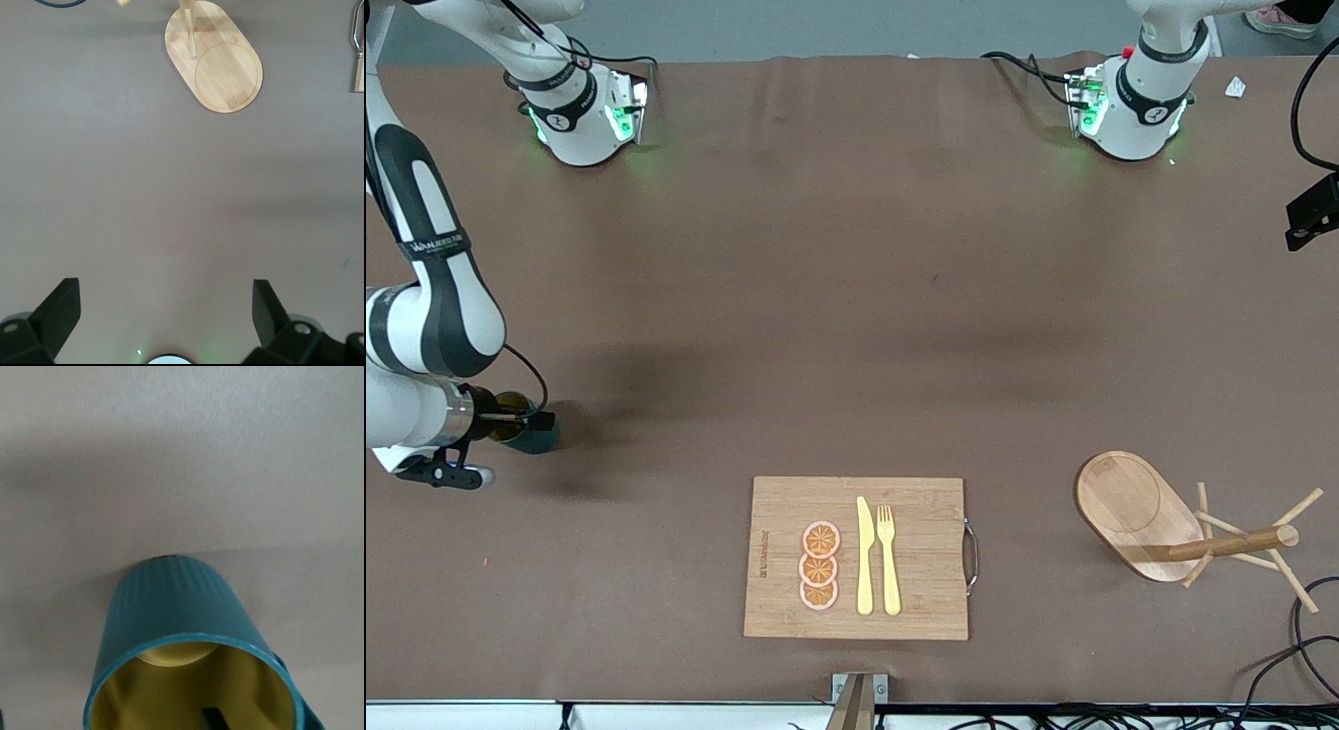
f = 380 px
The distance between the lens and the cup at (103, 721) is 7 in.
